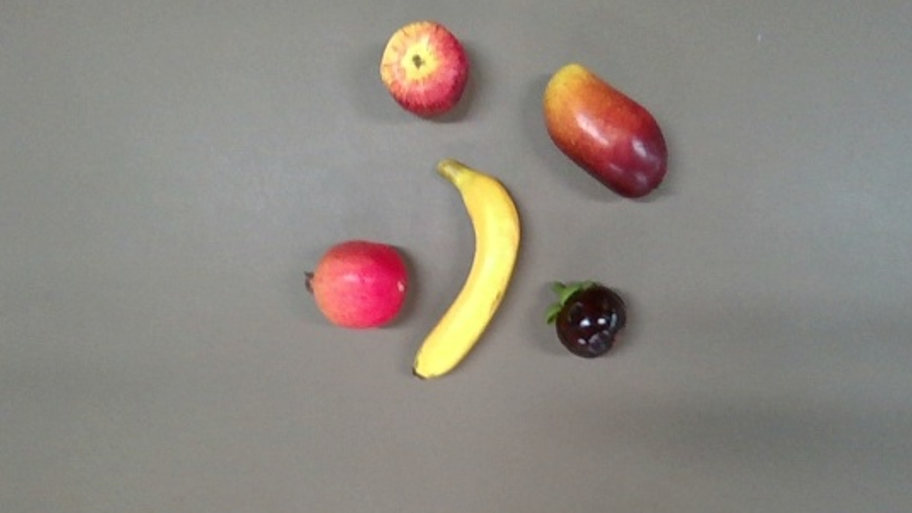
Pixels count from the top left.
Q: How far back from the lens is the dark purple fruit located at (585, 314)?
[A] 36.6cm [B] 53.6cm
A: B
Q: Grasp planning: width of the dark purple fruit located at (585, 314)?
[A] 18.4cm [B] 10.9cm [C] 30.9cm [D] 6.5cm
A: D
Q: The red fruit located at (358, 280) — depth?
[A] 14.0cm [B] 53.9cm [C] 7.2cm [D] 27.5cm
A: B
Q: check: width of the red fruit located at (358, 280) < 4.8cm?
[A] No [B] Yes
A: A
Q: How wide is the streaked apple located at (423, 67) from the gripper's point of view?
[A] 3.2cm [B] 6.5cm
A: B
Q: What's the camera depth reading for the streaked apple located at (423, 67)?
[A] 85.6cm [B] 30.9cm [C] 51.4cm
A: C
